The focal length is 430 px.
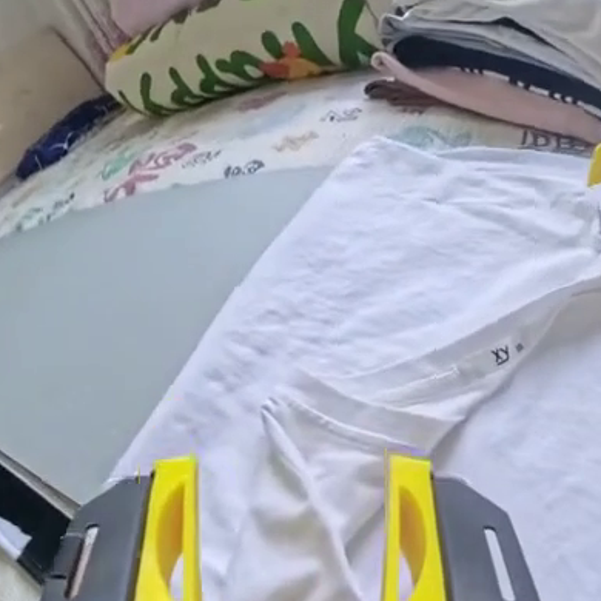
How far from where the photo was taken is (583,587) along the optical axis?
293mm

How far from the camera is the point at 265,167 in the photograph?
4.138 feet

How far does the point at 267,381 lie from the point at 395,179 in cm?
52.6

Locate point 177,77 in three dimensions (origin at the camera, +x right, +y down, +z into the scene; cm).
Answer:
(-66.4, -131.3, 235.9)

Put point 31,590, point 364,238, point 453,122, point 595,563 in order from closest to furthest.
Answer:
point 595,563 → point 31,590 → point 364,238 → point 453,122

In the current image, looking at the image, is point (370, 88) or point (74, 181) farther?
point (74, 181)

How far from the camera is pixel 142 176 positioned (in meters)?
1.677

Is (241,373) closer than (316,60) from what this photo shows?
Yes

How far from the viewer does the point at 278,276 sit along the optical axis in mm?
773

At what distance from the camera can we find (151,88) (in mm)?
2494

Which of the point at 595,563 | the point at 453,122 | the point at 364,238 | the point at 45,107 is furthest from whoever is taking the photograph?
the point at 45,107

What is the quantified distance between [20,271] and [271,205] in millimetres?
1089

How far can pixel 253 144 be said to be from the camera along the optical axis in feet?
4.914

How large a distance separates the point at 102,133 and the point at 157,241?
2.773 metres

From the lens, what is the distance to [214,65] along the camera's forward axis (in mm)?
2206

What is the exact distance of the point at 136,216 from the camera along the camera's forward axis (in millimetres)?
1340

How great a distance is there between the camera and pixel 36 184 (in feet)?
9.483

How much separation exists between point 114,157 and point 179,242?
156.7 cm

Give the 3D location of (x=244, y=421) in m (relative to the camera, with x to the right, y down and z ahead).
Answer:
(-0.076, 0.158, 0.560)

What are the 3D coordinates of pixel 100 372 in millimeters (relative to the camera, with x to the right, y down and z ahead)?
(-387, 120, 785)

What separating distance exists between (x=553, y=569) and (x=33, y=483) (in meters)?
0.802

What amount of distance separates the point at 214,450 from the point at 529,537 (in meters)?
0.399

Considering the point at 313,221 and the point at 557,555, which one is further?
the point at 313,221
